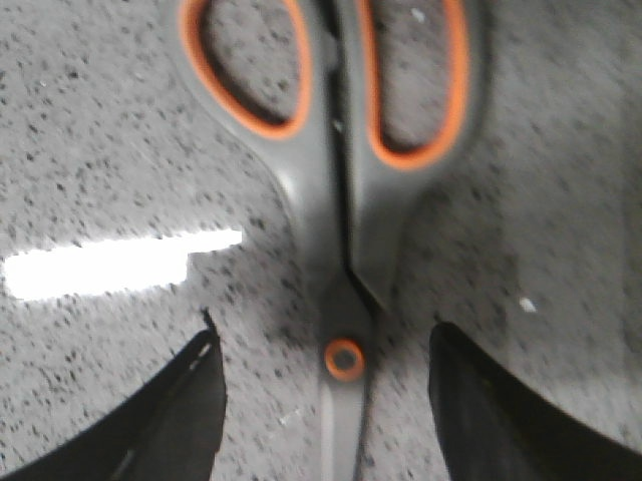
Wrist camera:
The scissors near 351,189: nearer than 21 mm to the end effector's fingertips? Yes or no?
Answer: No
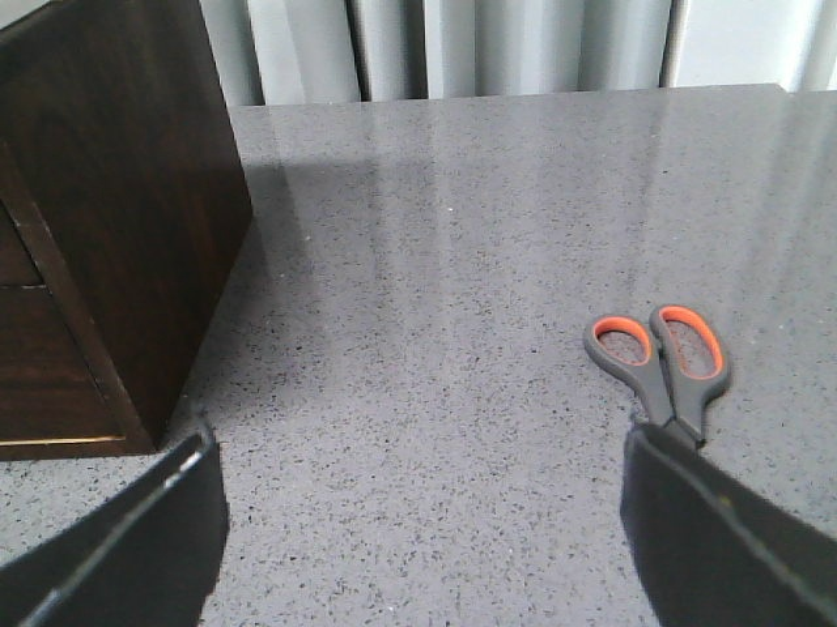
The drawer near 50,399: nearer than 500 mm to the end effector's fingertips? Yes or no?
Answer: Yes
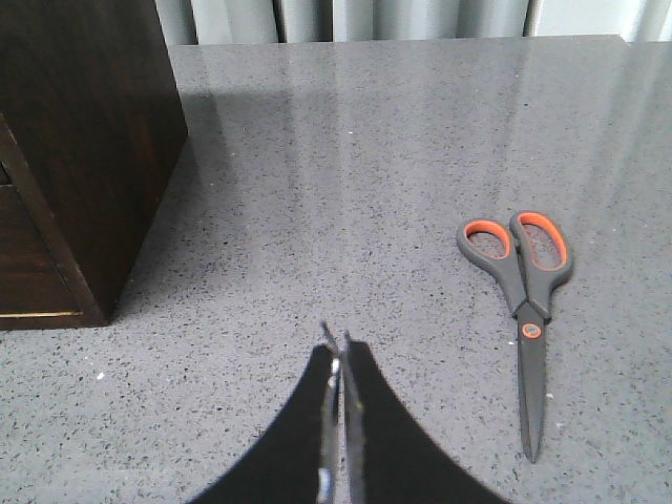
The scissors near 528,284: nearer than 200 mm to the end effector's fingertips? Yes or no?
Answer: No
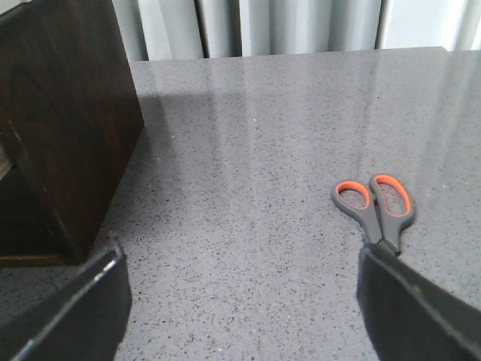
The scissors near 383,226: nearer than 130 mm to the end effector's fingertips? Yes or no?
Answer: No
